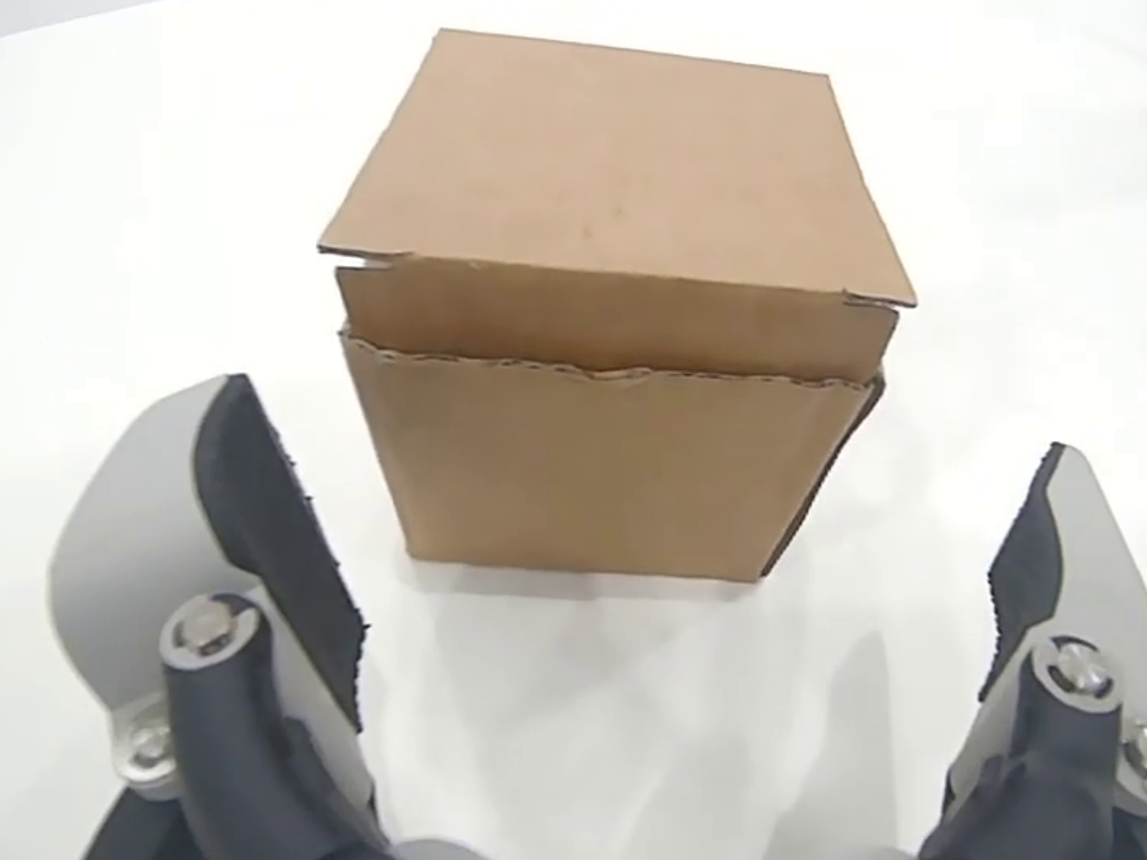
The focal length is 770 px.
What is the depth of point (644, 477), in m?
0.146
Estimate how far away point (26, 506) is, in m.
0.175
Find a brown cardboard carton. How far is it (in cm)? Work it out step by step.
Position in the image: (621, 281)
Endpoints: (341, 285), (888, 341)
Apparent size = sqrt((888 - 341)^2 + (341 - 285)^2) = 550 px
Real size ≈ 8.0 cm
Depth = focal length * real size / apparent size = 770 * 8.0 / 550 = 11.2 cm
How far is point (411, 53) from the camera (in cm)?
28.6
